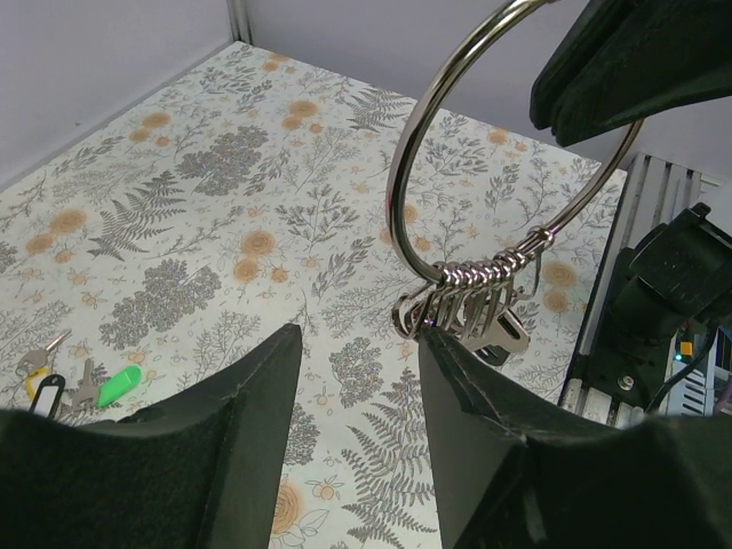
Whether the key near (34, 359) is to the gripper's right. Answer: no
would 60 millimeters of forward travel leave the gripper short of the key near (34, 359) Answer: yes
